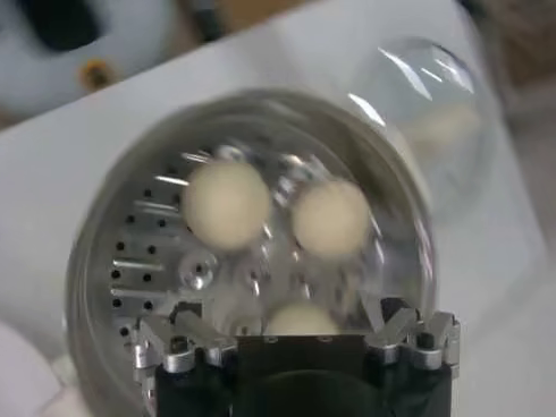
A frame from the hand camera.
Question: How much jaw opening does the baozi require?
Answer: About 7.2 centimetres

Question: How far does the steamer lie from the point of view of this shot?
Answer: About 28.0 centimetres

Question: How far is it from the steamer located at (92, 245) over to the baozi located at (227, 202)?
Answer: About 10.6 centimetres

